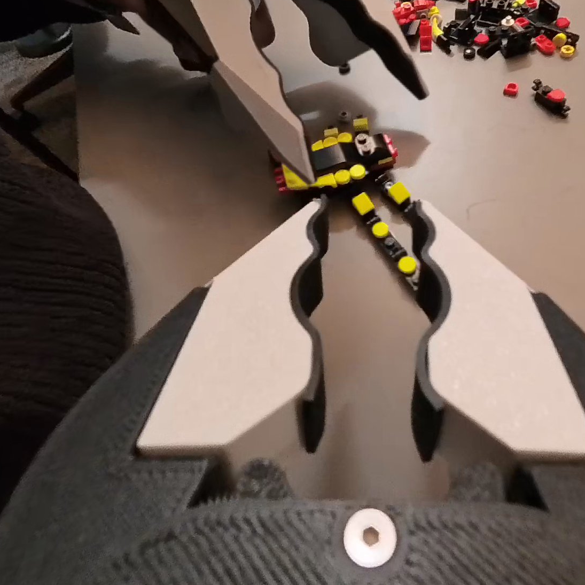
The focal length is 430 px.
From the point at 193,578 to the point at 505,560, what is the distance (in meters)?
0.034

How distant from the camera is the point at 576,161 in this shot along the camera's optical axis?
198 mm

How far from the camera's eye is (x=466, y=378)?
7.2cm

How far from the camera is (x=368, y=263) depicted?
0.210 m

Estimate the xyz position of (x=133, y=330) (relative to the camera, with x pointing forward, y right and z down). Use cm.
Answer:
(23.2, -7.3, 1.6)

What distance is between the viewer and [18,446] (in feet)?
0.533

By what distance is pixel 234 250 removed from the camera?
0.770 feet

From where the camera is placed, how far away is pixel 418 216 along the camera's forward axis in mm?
119

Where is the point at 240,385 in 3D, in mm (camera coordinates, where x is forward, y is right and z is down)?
(78, -8, 15)

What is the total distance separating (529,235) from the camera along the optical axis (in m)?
0.191

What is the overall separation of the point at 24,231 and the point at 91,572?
0.161 m

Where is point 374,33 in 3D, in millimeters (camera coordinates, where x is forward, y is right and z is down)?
(203, 43, -134)

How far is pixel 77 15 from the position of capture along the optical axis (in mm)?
283

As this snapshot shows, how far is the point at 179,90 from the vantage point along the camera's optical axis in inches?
11.79
